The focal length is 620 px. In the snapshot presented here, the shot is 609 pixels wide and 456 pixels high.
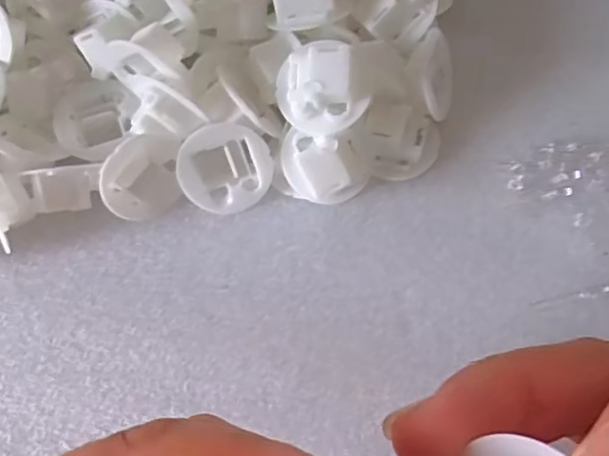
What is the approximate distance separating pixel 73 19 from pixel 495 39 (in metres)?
0.169

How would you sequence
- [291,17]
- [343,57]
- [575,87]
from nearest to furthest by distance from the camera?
[343,57] < [291,17] < [575,87]

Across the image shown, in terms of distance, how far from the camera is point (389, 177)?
0.229 meters

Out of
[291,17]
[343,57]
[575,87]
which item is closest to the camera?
[343,57]

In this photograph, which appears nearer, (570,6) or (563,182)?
(563,182)

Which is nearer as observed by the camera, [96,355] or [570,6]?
[96,355]

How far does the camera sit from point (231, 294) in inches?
8.40

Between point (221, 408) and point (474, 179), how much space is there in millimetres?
121

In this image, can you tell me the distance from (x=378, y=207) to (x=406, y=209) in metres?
0.010

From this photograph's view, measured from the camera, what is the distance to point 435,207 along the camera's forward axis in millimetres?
225

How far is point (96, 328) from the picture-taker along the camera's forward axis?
0.210 m

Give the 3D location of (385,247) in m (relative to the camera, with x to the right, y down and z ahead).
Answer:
(0.029, 0.007, 0.219)

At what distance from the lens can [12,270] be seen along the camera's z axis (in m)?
0.221

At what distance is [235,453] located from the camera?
0.307 ft

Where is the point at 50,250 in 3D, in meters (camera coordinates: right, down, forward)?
(-0.092, 0.008, 0.225)

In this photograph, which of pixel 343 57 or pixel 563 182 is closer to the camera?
pixel 343 57

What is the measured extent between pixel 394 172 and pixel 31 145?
0.139 meters

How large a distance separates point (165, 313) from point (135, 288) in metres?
0.015

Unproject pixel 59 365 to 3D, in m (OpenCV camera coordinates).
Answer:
(-0.081, 0.045, 0.205)

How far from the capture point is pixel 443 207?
22.5 cm

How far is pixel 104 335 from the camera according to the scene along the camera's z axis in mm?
208

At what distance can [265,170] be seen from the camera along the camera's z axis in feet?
0.726

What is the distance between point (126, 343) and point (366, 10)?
0.146 meters
